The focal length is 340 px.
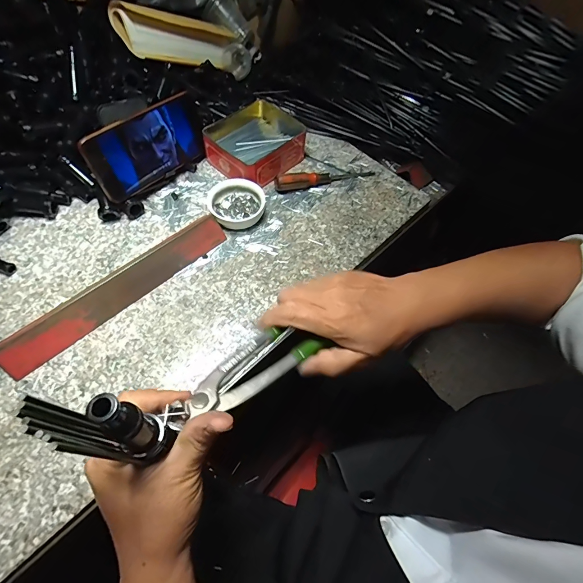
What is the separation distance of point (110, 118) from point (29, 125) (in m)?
0.10

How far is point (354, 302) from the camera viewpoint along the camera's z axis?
10.98 inches

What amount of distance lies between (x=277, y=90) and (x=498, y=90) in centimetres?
33.4

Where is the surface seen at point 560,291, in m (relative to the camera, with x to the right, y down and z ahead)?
(0.244, 0.000, 0.310)

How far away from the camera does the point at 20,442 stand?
306mm

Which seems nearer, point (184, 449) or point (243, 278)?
point (184, 449)

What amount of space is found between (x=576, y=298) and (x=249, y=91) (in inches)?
21.15

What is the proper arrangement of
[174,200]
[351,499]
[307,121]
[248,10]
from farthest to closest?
[248,10] > [307,121] > [174,200] > [351,499]

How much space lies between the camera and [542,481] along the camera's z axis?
0.715ft

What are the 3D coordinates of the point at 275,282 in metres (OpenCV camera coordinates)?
(-0.020, -0.011, 0.411)

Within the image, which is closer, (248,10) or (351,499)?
(351,499)

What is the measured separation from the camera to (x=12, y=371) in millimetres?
329

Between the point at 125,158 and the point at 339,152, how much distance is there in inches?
12.21

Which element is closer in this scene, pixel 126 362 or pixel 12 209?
pixel 126 362

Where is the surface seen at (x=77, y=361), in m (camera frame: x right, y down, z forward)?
(-0.216, 0.070, 0.346)

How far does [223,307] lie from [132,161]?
0.711 feet

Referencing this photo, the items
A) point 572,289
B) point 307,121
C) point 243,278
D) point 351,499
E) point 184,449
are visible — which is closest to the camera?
point 184,449

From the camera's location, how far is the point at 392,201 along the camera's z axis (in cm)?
49.3

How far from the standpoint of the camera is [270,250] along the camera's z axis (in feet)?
1.42

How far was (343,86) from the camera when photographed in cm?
55.9

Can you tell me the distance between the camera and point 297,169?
51.5cm

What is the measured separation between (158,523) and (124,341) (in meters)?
0.20

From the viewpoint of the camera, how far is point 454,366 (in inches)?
45.17
